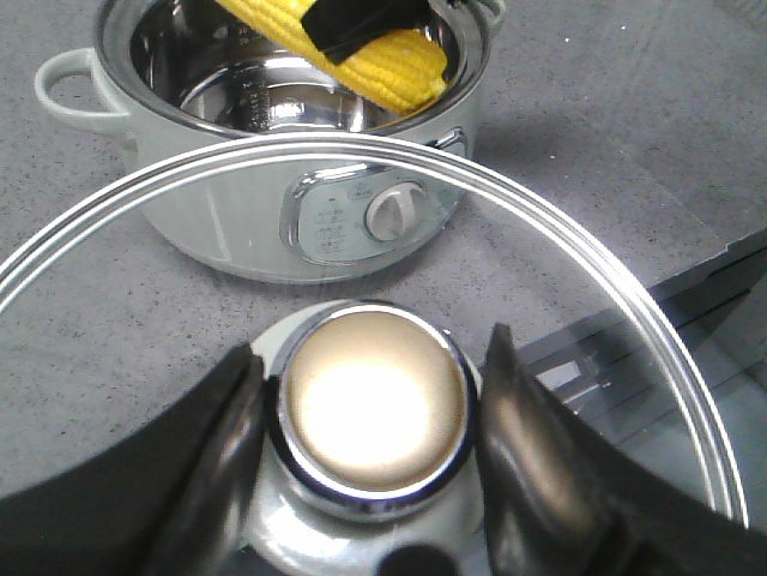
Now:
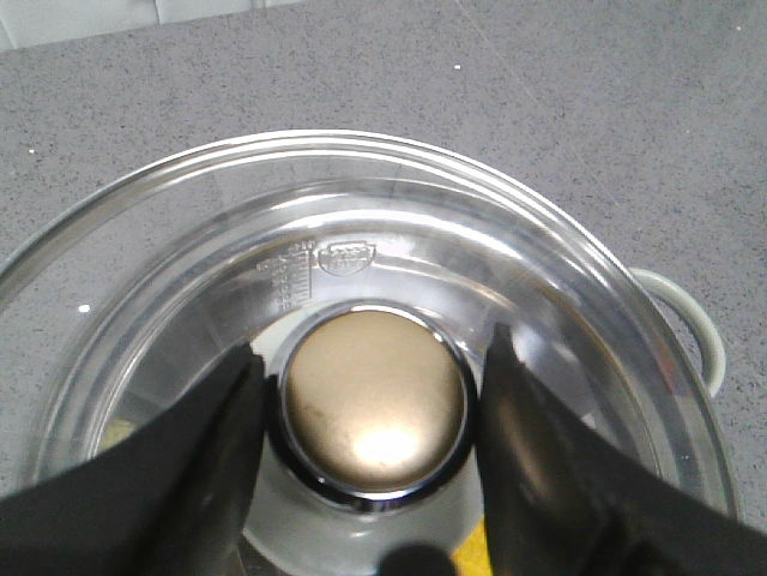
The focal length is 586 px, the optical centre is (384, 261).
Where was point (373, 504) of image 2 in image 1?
moved
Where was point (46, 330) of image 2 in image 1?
[81, 100]
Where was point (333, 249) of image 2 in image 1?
out of view
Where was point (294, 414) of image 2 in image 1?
moved
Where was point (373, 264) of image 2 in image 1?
out of view
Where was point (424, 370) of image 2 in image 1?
moved
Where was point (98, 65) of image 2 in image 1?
out of view
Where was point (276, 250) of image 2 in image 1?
out of view
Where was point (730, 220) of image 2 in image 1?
[572, 41]
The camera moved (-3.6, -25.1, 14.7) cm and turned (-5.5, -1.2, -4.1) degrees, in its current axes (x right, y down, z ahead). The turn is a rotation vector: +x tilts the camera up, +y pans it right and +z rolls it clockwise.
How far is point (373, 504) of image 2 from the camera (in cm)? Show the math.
Match in image 1: it moved, so can't triangulate
Depth ≈ 10.5 cm
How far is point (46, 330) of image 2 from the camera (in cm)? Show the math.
Match in image 1: (81, 100)
Lens distortion: small
Without the rotation = (81, 100) rotated by (5.5, 1.2, 4.1) degrees = (101, 18)
Shift in y = 18 − 330 = -312 px
Pixels from centre = 18 − 261 = -243 px
Depth = (focal length × move down − pixels from centre × move ahead) ÷ shift = (586 × (-25.1) − (-243) × 14.7) ÷ (-312) = (-14708.6 − (-3572.1)) ÷ (-312) = -11136.5 ÷ (-312) = 35.7 cm
